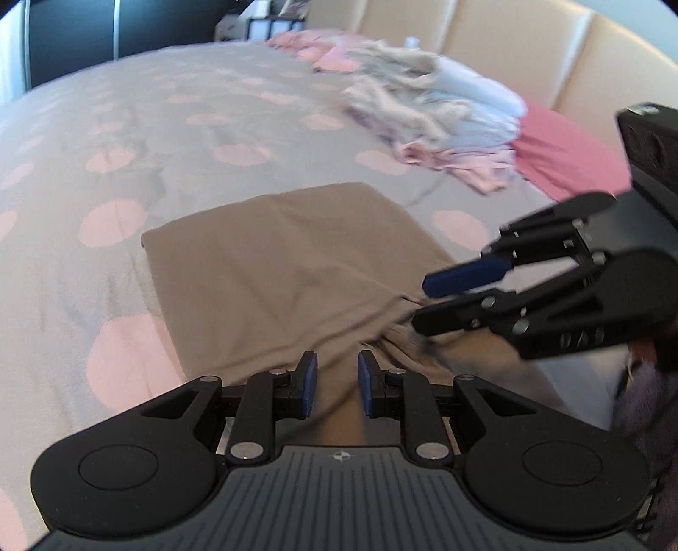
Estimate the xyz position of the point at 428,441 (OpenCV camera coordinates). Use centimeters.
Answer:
(1.9, 3.5, 6.2)

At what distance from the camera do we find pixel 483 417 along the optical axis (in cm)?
6.9

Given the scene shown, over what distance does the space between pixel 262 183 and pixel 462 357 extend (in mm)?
254

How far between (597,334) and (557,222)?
0.097 m

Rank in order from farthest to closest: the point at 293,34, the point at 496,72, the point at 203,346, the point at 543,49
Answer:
1. the point at 293,34
2. the point at 496,72
3. the point at 543,49
4. the point at 203,346

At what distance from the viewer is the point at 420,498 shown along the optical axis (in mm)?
47

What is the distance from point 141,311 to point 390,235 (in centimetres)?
20.0

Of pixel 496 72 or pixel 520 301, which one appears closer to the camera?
pixel 520 301

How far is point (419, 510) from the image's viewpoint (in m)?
0.044

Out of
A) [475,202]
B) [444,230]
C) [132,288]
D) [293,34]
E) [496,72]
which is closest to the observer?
[132,288]

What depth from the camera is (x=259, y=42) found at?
1.154 m

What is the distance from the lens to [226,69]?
2.237 ft

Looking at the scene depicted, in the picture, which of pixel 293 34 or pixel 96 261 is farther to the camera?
pixel 293 34

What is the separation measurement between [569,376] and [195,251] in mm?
326

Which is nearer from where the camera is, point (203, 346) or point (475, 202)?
point (203, 346)

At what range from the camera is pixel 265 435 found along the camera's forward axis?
0.065 metres

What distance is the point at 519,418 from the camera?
64 millimetres

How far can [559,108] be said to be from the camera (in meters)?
0.676

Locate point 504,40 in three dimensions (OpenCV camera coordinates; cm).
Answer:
(52.7, -78.2, 69.2)

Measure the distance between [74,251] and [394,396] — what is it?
27.9cm

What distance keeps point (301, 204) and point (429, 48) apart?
1115 mm

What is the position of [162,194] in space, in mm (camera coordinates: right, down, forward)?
(-180, -89, 274)

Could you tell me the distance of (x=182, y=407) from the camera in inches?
3.13
